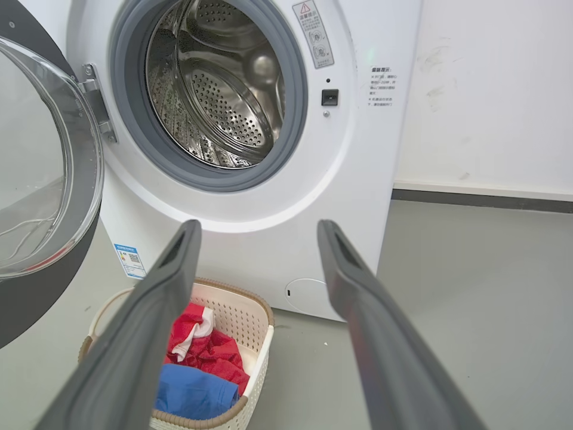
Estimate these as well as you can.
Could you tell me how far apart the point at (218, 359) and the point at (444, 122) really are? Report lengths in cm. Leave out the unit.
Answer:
91.9
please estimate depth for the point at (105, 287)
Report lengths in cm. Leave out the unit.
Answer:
77.0
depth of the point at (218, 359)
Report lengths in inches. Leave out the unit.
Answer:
21.6
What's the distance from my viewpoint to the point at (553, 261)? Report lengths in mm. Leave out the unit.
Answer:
824
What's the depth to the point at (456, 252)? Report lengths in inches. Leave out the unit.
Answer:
34.2
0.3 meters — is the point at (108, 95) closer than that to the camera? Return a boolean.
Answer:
False
